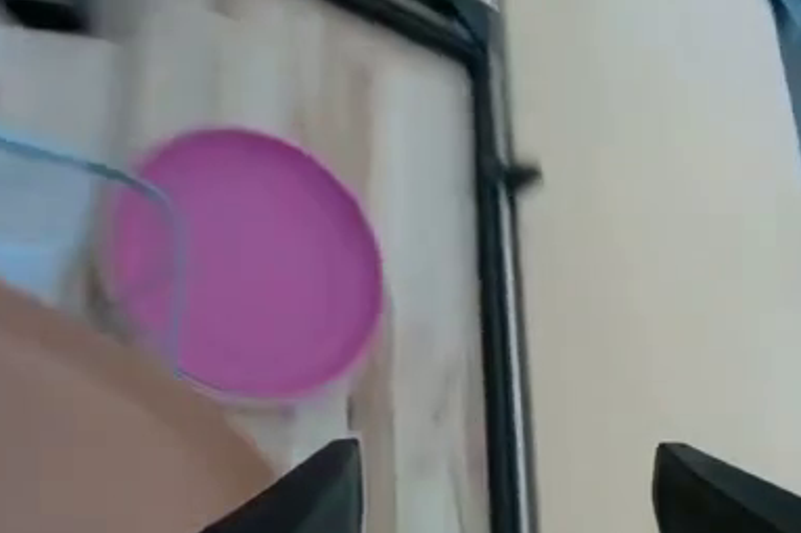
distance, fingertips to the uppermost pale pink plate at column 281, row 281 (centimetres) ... 41.7
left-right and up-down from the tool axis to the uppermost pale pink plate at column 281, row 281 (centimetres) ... 13.7 to the left, then 6.4 down
